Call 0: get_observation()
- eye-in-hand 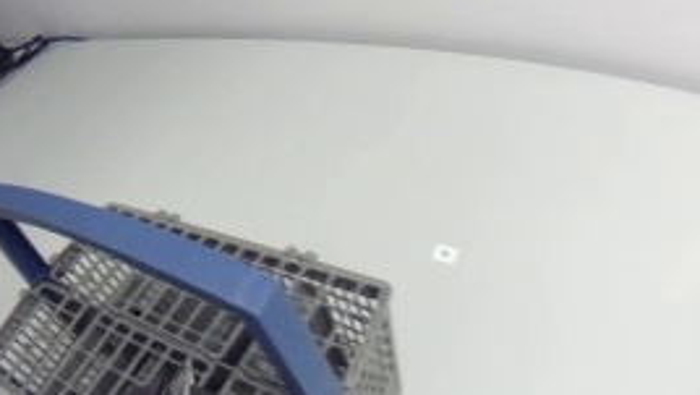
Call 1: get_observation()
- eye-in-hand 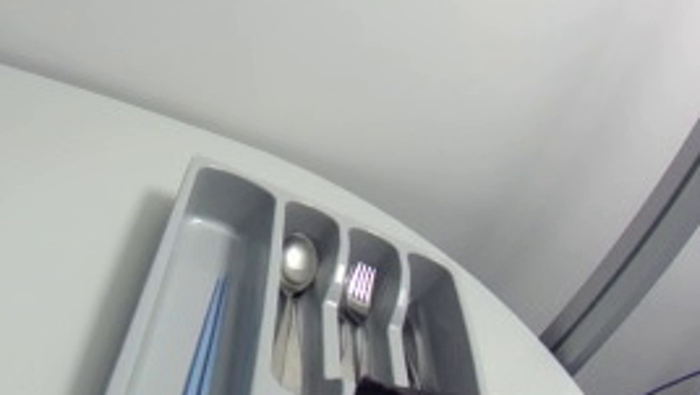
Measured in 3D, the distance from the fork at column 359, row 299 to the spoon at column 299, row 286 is 6.4 cm.
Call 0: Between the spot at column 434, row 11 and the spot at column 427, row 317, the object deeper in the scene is the spot at column 434, row 11.
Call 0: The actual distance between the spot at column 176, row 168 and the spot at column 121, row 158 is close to 8.5 cm.
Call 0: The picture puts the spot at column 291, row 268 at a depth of 32.6 cm.
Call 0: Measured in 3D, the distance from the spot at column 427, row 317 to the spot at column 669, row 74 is 37.9 cm.
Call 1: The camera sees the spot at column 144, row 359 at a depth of 37.5 cm.
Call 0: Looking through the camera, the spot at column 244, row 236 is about 51.2 cm away.
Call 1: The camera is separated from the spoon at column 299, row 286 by 52.2 cm.
